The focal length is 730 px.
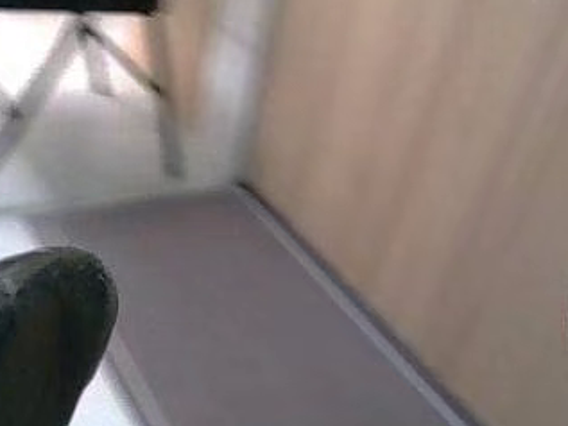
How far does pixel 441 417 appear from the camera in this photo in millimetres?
1096

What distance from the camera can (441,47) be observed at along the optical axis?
1035 millimetres

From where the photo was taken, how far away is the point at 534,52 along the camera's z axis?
0.918 metres

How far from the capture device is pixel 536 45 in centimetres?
91.4

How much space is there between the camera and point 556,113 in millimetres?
911

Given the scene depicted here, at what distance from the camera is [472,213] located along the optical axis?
104.5 centimetres

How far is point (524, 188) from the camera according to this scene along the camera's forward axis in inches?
38.04

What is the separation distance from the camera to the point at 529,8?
3.001 ft
